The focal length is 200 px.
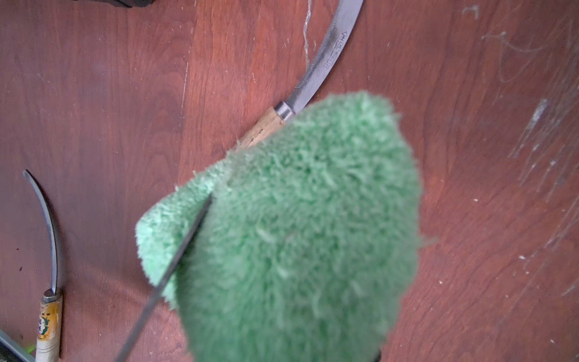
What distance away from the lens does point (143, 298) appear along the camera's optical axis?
0.243 m

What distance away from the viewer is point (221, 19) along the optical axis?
16.2cm

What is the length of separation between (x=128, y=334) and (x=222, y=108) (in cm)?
30.0

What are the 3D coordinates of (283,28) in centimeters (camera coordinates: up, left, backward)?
(10.2, -0.3, -14.9)

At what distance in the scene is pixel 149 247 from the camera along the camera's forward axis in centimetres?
8.0

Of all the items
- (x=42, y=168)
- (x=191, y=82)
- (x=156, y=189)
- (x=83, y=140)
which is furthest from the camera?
(x=42, y=168)

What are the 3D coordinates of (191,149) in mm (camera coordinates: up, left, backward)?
(24, 82, -190)

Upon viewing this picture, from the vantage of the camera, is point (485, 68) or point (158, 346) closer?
point (485, 68)

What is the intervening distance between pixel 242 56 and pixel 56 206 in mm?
310

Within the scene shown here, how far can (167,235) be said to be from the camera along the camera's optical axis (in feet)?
0.254

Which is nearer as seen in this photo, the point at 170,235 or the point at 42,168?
the point at 170,235

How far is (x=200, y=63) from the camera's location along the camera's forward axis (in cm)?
17.3

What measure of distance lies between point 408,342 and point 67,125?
0.398 m

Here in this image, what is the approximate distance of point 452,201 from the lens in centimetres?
13.5

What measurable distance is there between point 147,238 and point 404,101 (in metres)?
0.161

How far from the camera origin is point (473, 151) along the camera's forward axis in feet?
0.419

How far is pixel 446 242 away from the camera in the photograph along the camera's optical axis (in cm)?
14.0

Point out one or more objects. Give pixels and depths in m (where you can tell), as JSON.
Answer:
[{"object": "rag", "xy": [297, 234]}, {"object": "sickle blade", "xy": [331, 50], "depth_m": 0.137}]
